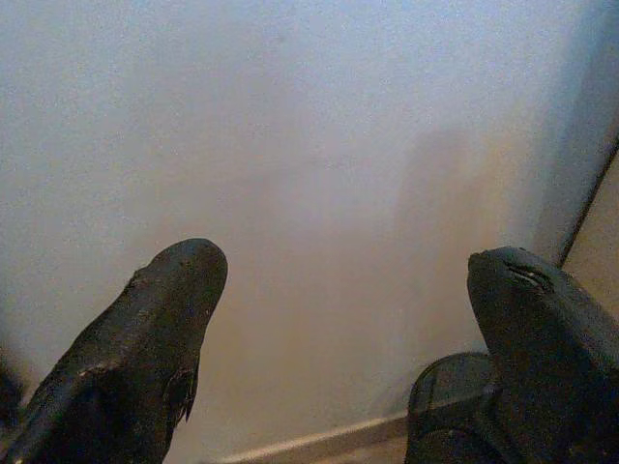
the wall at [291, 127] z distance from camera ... 389 millimeters
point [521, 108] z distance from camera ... 446 millimeters
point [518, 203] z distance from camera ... 538 millimeters
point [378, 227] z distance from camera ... 500 millimeters
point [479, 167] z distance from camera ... 482 millimeters
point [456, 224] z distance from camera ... 533 millimeters
